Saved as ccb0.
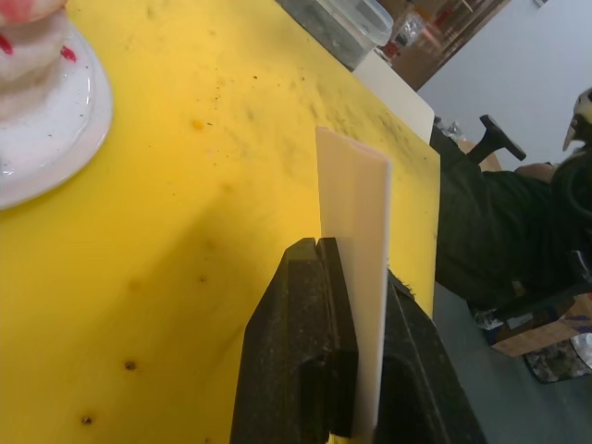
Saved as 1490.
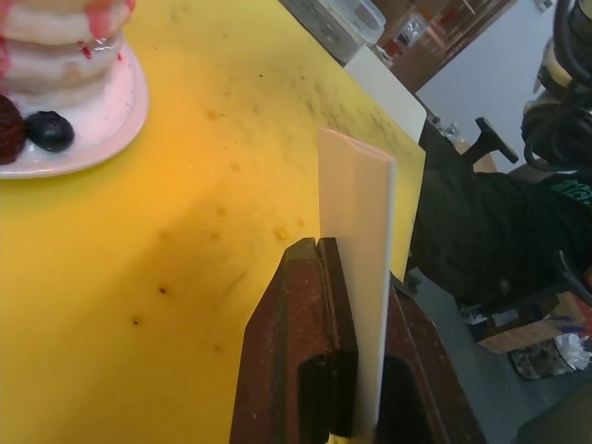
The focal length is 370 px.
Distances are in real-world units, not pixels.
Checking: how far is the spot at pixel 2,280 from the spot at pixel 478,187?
105.3 centimetres
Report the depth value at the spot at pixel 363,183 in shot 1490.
6.2 centimetres
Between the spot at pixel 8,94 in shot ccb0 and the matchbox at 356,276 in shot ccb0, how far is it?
10.1 centimetres
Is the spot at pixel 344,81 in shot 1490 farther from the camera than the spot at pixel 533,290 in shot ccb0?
no
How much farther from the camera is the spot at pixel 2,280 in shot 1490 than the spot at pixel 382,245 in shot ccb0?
4.0 centimetres
